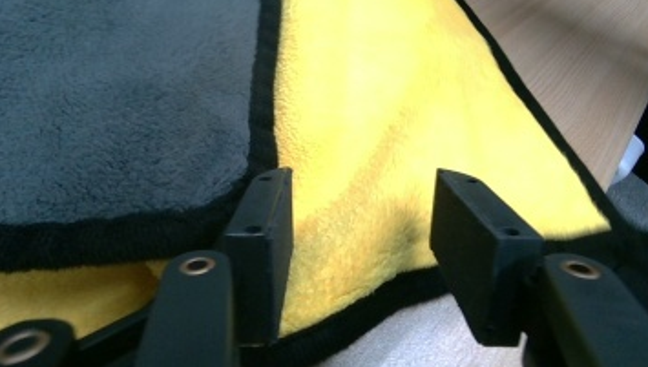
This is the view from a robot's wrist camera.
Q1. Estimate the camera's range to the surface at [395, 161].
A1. 14.6cm.

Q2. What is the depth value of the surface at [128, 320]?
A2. 6.3cm.

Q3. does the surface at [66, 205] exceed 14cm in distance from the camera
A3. No.

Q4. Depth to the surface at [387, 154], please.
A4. 14.7cm.

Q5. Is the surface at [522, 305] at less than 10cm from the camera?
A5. Yes.

